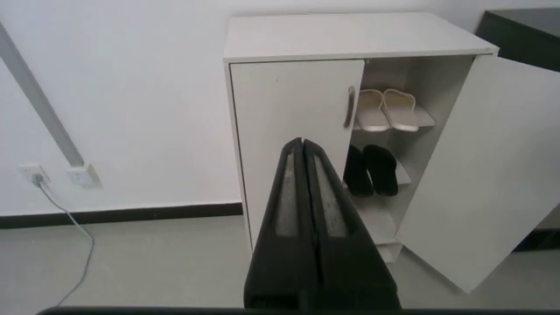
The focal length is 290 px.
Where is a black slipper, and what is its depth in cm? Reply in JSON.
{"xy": [378, 156], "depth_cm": 101.9}
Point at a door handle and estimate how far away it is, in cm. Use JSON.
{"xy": [351, 88], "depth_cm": 62.6}
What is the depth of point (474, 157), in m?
0.726
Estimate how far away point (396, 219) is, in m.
1.099
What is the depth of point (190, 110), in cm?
99.3
